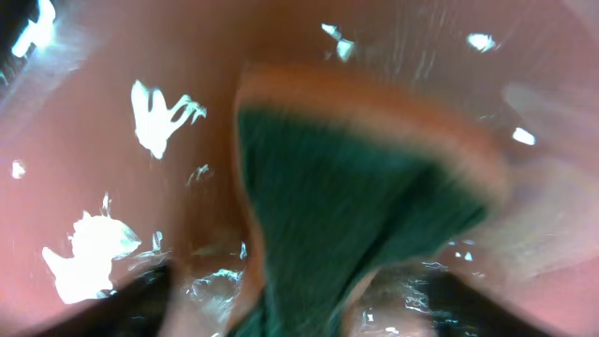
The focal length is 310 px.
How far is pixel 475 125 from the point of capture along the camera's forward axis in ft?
0.224

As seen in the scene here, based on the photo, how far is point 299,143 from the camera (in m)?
0.074

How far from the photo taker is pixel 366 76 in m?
0.066

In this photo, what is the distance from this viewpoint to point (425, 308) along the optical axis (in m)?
0.088

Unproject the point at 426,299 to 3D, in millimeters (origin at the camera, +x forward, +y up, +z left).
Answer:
(87, -37, -36)

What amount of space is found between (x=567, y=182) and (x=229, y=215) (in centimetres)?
8.6

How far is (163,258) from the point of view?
0.312 ft

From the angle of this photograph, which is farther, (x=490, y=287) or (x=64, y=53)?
(x=490, y=287)

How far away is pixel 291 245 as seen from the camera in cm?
8.3

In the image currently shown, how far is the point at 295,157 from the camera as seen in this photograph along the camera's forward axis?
0.075 metres

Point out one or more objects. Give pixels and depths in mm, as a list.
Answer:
- green-and-orange scrubbing sponge [356,215]: 79 mm

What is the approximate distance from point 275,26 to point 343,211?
46 mm

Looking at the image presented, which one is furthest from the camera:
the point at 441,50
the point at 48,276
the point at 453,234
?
the point at 48,276

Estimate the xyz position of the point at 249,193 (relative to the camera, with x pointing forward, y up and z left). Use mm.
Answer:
(80, -6, 14)

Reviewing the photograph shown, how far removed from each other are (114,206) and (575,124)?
0.386 ft

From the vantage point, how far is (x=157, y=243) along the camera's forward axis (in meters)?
0.092

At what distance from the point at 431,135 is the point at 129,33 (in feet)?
0.231
